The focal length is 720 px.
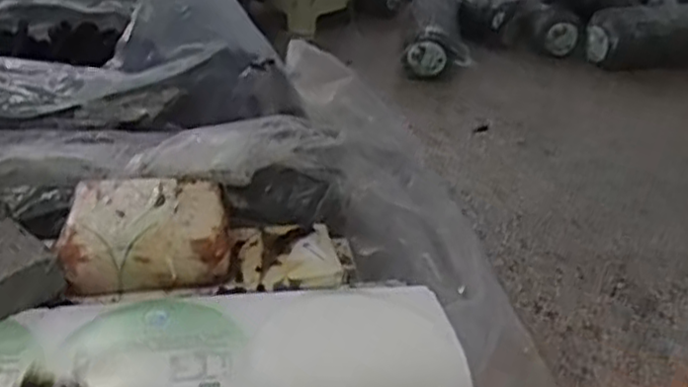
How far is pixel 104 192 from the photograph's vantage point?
2.286ft

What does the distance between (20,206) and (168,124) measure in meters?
0.228

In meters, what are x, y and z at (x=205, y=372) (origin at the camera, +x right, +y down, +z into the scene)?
(-0.107, 0.139, 0.558)

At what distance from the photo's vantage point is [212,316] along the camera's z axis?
0.619 metres

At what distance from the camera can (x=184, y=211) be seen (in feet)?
2.234

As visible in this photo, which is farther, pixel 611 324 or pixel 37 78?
pixel 611 324

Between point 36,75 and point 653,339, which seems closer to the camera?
point 36,75

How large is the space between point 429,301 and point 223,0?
1.708ft

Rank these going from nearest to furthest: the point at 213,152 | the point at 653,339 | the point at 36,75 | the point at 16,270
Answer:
the point at 16,270, the point at 213,152, the point at 36,75, the point at 653,339

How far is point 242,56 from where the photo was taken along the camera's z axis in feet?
2.873

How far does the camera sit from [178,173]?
0.746 metres

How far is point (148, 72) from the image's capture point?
2.639 feet

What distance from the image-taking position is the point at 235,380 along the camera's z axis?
0.555 metres

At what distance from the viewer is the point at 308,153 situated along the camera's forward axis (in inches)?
30.84

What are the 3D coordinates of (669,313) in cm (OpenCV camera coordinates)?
(74.8, 27.6, 165.8)

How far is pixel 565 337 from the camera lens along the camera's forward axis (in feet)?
5.317

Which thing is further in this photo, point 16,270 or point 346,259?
point 346,259

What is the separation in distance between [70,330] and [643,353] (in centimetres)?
131.8

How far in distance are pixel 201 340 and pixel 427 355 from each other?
0.188 metres

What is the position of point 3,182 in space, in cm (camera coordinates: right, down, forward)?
(-35.2, -1.2, 74.7)

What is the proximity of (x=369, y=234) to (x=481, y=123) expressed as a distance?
1663 mm

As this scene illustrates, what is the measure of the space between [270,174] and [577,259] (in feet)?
4.276

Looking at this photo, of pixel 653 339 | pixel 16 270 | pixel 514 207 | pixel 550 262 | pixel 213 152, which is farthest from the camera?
pixel 514 207
